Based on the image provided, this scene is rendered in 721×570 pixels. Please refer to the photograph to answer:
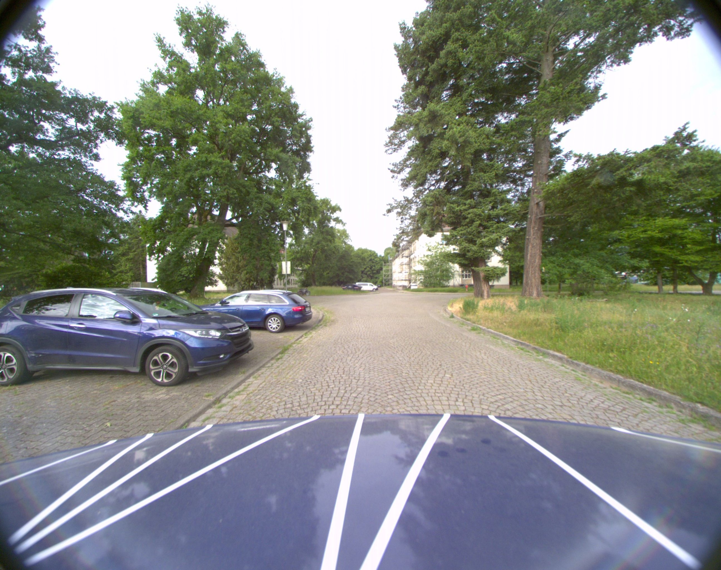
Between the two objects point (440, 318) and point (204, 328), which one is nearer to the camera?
point (204, 328)

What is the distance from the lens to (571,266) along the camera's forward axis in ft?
45.8

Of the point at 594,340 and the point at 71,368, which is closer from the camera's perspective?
the point at 71,368

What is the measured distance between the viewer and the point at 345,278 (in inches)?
2911

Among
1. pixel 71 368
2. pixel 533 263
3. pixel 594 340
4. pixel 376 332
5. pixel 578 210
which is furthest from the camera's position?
pixel 533 263

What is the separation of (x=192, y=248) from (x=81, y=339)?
770 inches

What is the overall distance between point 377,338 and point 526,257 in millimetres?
12516

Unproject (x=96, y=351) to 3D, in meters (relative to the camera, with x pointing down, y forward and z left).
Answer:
(0.98, 3.93, 4.12)

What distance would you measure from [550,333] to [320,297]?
2809 cm

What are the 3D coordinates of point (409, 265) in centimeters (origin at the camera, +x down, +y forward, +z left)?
(-596, 6945, -1298)

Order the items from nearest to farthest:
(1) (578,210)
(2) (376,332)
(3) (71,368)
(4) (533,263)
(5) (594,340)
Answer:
(3) (71,368) < (5) (594,340) < (2) (376,332) < (1) (578,210) < (4) (533,263)

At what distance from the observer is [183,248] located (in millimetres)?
20609

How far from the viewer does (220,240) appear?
71.0 feet

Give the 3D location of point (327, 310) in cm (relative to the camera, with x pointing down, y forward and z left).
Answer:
(153, 1692, 228)

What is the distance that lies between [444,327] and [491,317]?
211 cm

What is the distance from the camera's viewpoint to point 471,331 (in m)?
9.06

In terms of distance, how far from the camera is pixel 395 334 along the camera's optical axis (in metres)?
8.66

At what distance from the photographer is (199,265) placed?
834 inches

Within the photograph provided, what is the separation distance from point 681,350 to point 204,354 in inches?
331

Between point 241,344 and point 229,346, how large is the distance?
1.54 feet

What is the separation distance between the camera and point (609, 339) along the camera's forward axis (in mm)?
5913

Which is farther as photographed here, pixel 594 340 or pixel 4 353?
pixel 594 340

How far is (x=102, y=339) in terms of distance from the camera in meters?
3.96
